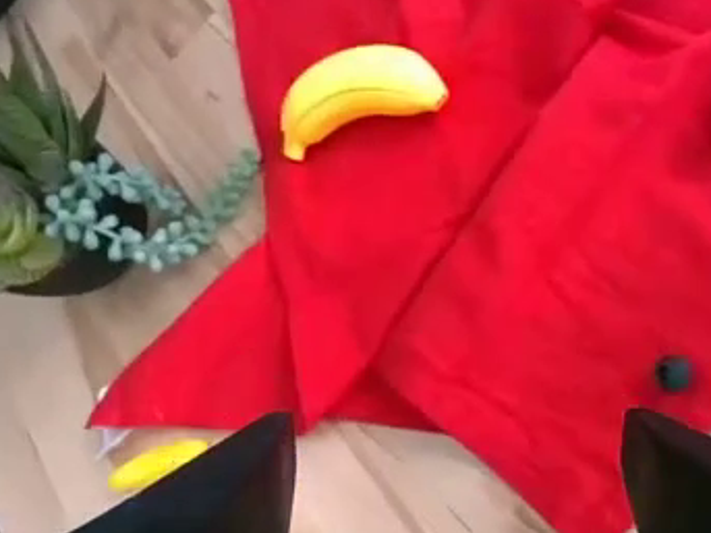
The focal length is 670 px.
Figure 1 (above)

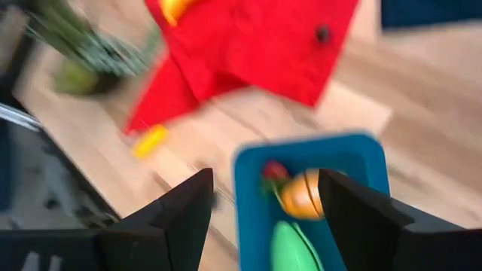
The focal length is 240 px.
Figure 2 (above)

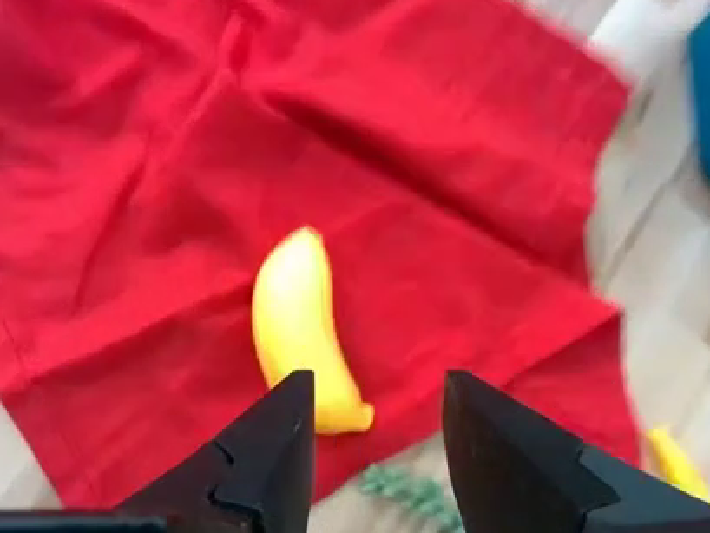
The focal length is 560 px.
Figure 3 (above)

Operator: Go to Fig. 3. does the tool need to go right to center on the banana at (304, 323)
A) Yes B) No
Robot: B)
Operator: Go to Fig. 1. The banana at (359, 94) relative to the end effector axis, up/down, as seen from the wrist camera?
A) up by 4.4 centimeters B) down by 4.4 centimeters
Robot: A)
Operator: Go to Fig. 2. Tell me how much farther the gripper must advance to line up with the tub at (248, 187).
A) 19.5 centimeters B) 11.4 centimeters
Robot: B)
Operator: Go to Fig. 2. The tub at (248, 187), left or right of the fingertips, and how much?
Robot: Left by 0.8 centimeters
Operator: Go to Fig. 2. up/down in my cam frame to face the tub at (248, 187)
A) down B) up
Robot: A)
